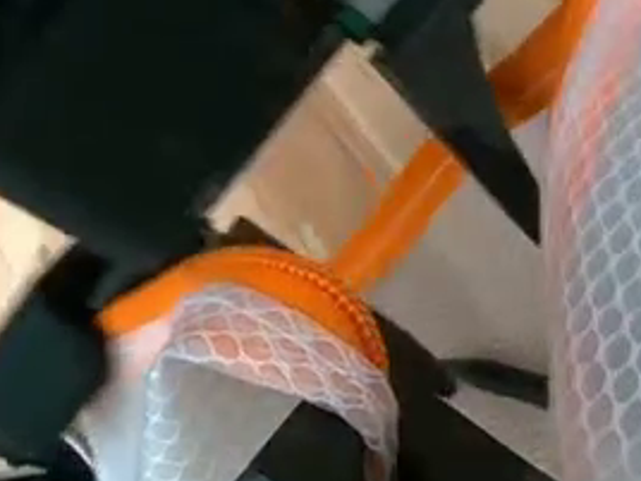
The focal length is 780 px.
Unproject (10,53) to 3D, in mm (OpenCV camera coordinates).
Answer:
(-44, -26, 110)

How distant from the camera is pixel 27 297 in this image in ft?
0.575

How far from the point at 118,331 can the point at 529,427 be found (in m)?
0.139

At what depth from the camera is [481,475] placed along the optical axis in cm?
7.2

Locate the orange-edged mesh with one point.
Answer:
(261, 321)

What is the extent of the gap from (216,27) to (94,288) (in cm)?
8.9

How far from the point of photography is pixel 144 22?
111mm

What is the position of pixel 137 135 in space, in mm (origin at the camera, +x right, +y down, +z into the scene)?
(-28, -16, 117)

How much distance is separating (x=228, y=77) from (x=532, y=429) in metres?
0.174

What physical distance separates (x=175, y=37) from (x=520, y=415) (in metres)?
0.181

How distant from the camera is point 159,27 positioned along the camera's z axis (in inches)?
4.39

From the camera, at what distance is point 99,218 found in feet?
0.395

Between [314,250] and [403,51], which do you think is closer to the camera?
[403,51]

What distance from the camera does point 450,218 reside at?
0.263 m

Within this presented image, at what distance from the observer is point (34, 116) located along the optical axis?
0.112 metres

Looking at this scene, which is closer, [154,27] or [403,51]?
[154,27]

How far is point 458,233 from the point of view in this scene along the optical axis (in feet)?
0.856
